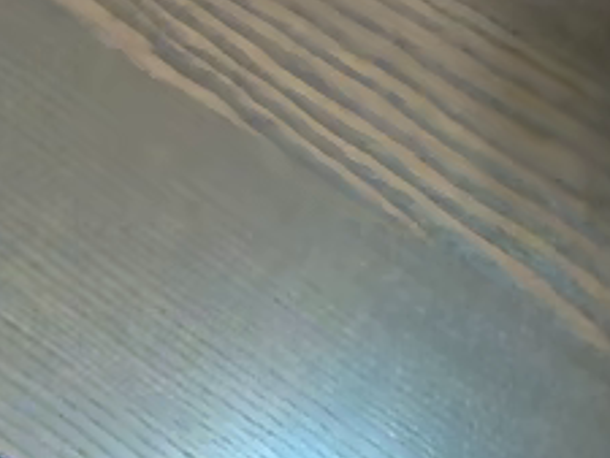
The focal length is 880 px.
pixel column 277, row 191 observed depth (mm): 320
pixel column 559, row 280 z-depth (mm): 299
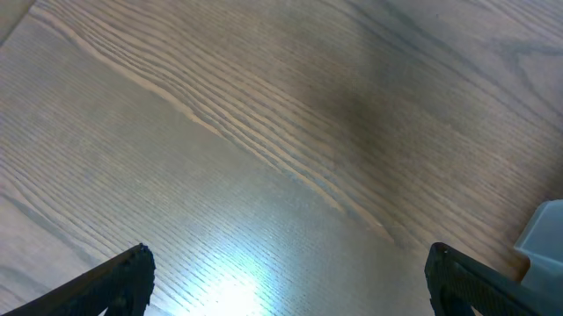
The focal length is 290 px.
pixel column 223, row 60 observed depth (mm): 330
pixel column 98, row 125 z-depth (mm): 326
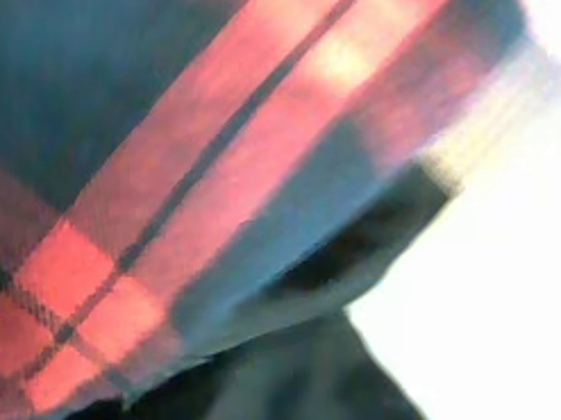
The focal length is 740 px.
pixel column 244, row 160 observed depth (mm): 159
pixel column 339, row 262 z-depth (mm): 209
